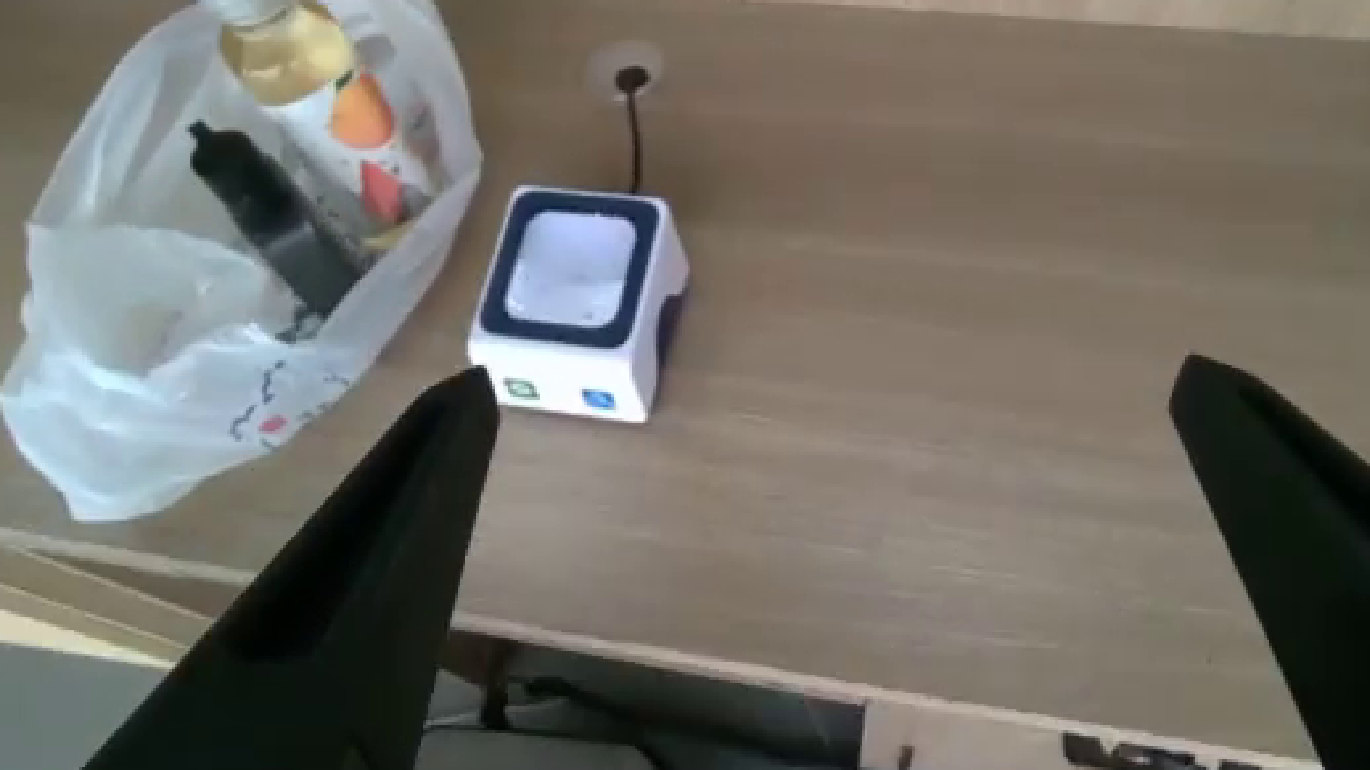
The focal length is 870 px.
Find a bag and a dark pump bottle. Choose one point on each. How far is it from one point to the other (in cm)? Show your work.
Bag: pixel (160, 387), depth ~ 41.8 cm
Dark pump bottle: pixel (289, 231), depth ~ 45.2 cm
Offset across the image ~ 9.5 cm
Depth offset = 45.2 - 41.8 = 3.4 cm
Total distance = sqrt(offset across the image**2 + depth offset**2) = sqrt(9.5**2 + 3.4**2) = 10.1 cm
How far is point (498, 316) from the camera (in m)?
0.461
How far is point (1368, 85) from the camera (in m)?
0.578
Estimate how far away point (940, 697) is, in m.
0.418
